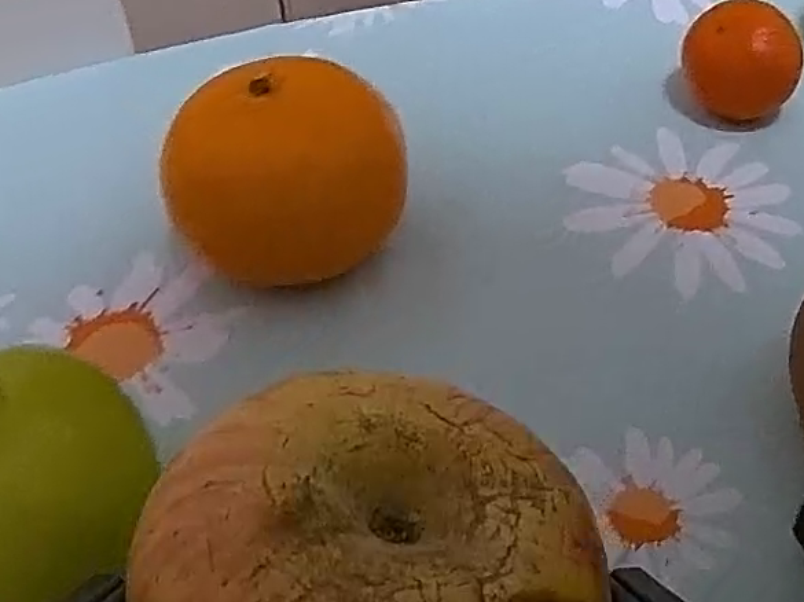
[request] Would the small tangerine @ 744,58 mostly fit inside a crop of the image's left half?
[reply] no
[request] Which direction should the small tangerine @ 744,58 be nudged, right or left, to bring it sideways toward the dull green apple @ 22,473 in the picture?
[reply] left
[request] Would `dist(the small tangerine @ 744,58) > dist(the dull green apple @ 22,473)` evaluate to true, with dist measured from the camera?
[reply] yes
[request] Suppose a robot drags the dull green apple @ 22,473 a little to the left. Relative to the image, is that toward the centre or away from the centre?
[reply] away from the centre
